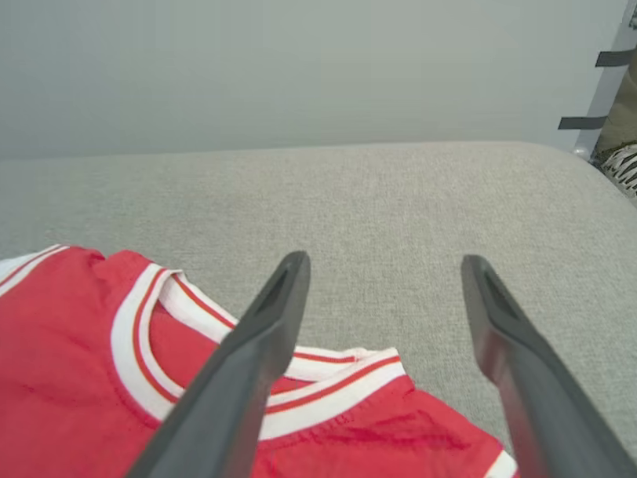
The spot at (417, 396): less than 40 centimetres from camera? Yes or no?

yes

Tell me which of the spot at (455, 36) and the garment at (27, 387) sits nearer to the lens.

the garment at (27, 387)

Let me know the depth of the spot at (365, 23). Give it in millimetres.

roughly 464 millimetres

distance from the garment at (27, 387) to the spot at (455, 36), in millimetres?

roughly 522 millimetres

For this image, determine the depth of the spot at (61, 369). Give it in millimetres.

roughly 216 millimetres

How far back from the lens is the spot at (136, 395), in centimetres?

roughly 19.9 centimetres

